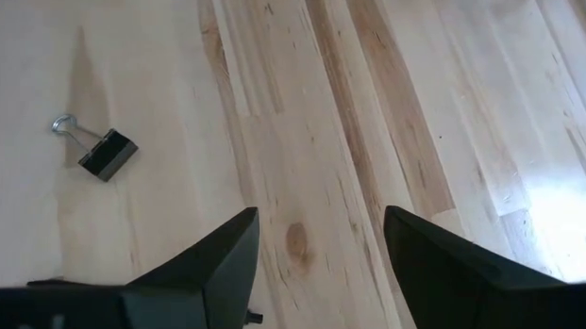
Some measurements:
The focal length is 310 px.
which farther the point at (557, 256) or the point at (149, 50) = The point at (557, 256).
closest between the point at (218, 268) and the point at (152, 69) = The point at (218, 268).
depth at the point at (430, 298) = 0.076 meters.
the point at (262, 129) depth value = 0.251 meters.
range to the point at (318, 281) = 0.231 meters.
